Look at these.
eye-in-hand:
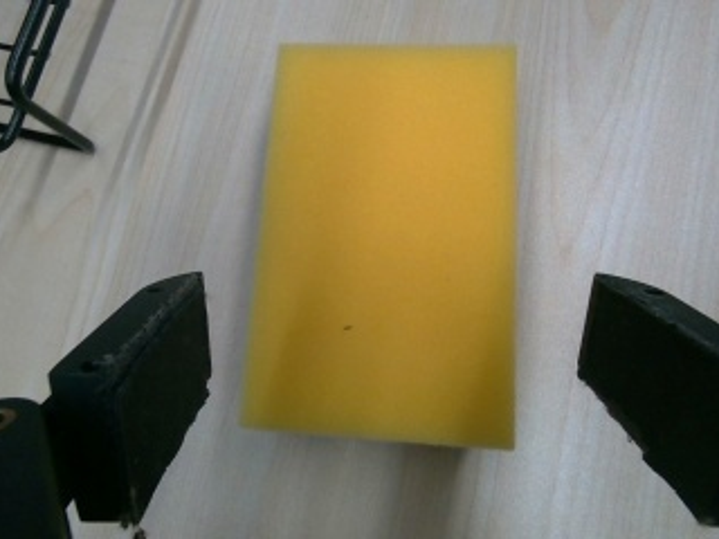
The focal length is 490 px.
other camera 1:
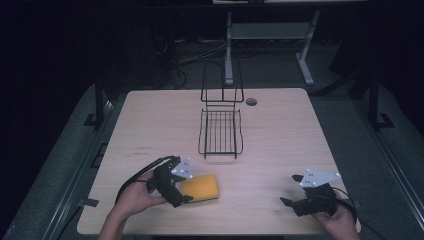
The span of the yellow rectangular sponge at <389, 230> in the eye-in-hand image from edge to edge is 0.067 m.
